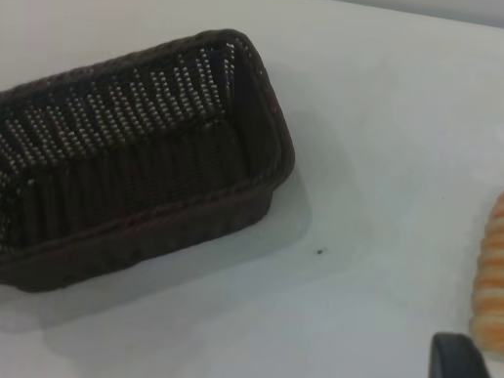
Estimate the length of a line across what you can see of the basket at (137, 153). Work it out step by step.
Physical span ~ 17.5 cm
Edge pixels: (103, 62), (158, 256)
Span in pixels = sqrt((158 - 103)**2 + (256 - 62)**2) = 202 px
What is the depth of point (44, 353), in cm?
51.3
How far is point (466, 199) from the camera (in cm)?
53.7
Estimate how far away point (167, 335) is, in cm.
50.5
